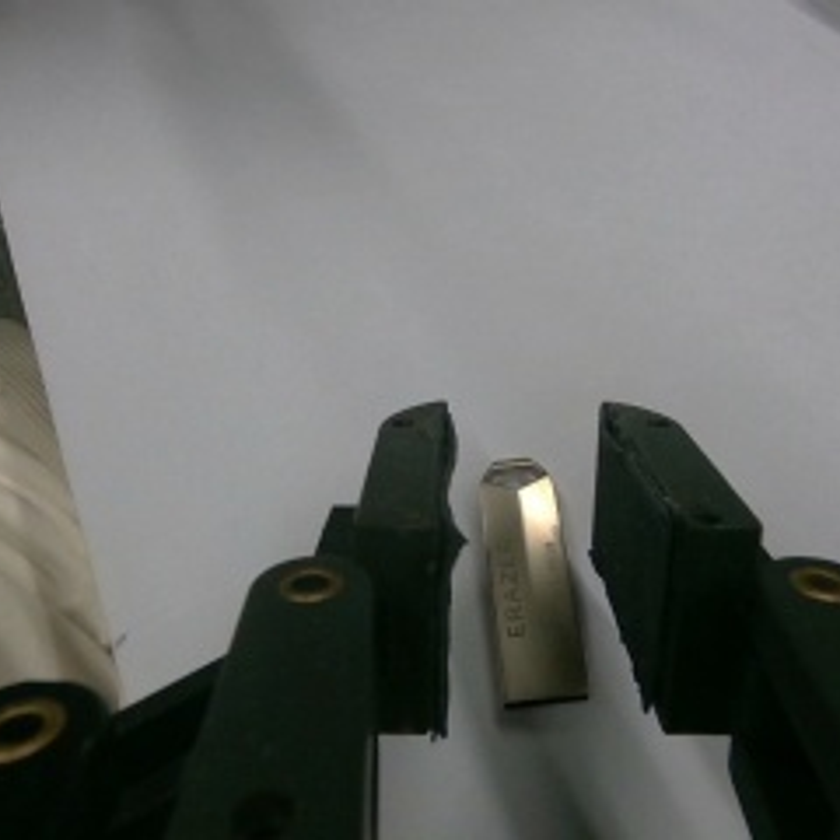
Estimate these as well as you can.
How wide do my fingers need to spread to hold the small silver USB stick @ (530, 586)?
=> That'd be about 0.5 inches.
How far into the scene is the small silver USB stick @ (530, 586), counting from the camera?
=> 4.5 inches from the camera.
